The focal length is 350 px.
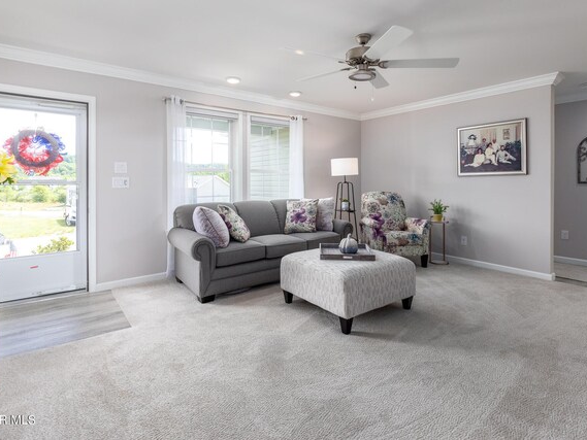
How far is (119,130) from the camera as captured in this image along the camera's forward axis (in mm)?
3809

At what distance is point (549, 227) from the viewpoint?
13.1ft

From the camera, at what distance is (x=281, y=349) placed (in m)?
2.42

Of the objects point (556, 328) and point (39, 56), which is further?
point (39, 56)

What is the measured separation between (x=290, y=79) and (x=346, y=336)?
3.00 metres

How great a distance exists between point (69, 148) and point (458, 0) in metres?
3.75

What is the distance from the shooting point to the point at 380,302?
282 centimetres

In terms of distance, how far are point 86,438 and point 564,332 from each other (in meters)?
3.16

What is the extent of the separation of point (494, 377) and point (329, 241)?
2.63 metres

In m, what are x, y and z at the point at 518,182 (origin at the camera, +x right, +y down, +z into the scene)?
(2.78, -0.46, 4.25)

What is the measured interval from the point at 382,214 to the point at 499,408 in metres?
3.38

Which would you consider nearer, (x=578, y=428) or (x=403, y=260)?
(x=578, y=428)

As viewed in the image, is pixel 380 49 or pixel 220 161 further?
pixel 220 161

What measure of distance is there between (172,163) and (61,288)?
176 cm

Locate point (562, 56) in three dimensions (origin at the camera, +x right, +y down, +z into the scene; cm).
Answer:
(260, -158, 331)

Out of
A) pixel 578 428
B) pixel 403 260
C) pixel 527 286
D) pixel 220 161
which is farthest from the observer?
pixel 220 161

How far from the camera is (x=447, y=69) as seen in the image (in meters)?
3.73

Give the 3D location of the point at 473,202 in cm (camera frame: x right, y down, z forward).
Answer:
(246, -24, 473)

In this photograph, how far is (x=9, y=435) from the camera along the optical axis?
1609 mm

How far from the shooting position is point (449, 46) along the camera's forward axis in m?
3.11

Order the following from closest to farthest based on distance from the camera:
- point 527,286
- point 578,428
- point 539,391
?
point 578,428, point 539,391, point 527,286

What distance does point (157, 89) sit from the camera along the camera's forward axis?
13.3 feet

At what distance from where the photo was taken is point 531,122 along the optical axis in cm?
407
